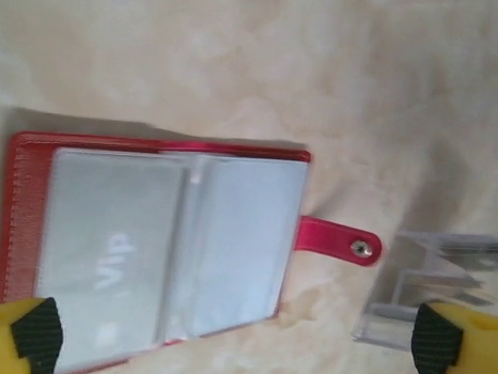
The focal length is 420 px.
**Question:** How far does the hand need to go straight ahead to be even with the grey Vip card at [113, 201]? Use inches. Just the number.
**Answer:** 2.8

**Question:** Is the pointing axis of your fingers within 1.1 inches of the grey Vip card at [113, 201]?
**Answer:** no

